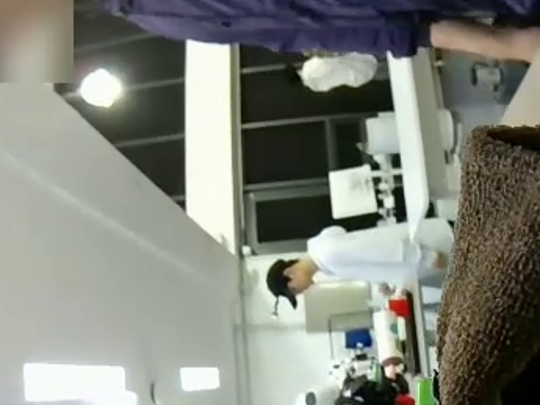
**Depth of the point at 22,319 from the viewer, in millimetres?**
Somewhere near 2455 mm.

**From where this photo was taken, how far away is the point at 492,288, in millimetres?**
Maybe 112 mm.

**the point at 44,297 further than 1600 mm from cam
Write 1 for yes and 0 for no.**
1

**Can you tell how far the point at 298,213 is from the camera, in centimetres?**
It's 699.3 cm away.

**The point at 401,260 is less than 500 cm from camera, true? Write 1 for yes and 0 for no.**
1

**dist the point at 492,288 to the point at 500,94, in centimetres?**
Around 244.3 cm.

